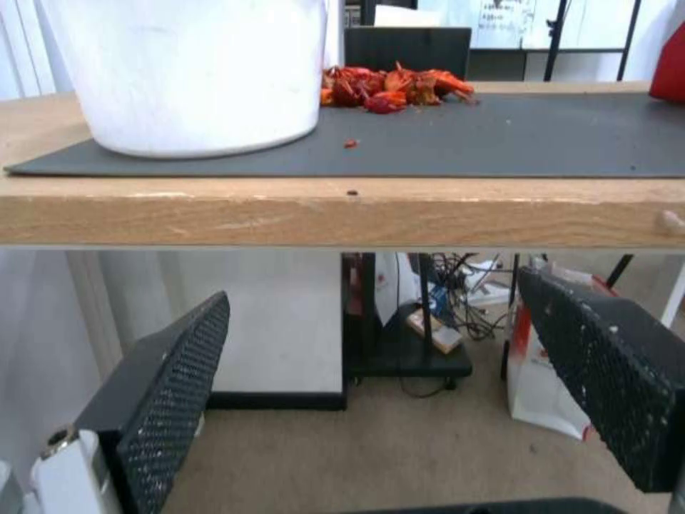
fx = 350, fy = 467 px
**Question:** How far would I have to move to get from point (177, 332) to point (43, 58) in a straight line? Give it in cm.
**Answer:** It's about 85.4 centimetres.

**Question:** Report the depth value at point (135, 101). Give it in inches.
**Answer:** About 8.7 inches from the camera.

